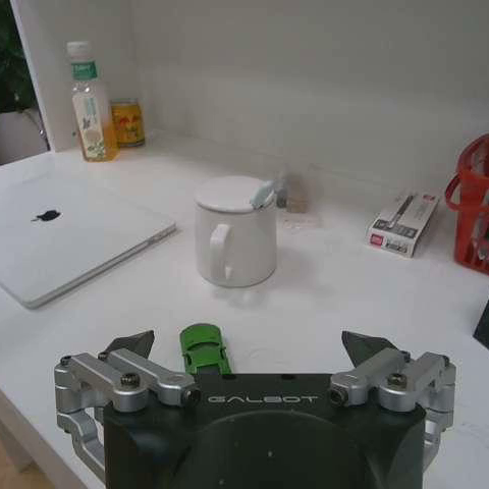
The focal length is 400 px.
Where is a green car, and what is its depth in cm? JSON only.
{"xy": [205, 349], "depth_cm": 33.0}
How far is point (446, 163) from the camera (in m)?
0.57
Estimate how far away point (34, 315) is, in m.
0.40
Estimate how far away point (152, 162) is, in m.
0.75
